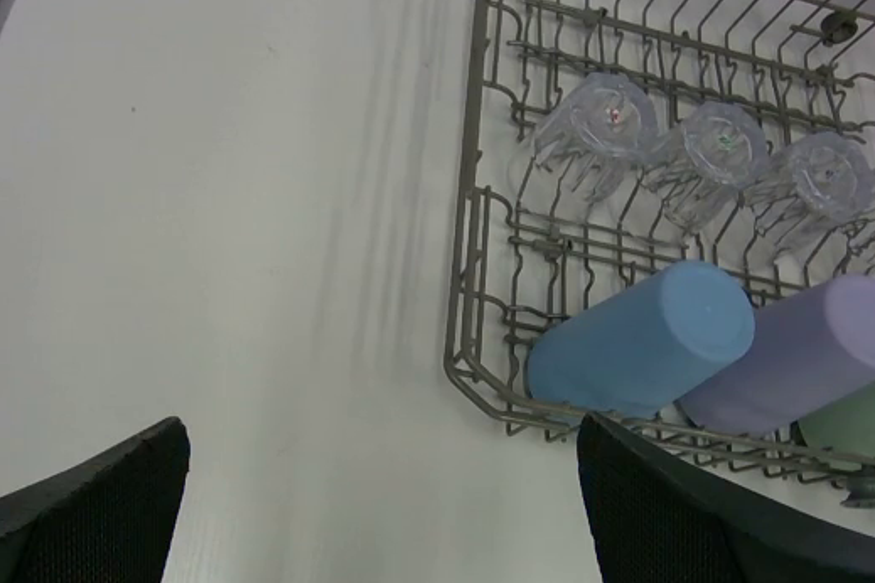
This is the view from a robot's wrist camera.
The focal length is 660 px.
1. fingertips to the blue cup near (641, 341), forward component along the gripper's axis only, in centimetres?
Roughly 14.8 centimetres.
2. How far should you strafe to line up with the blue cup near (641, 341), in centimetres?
14.1 centimetres to the right.
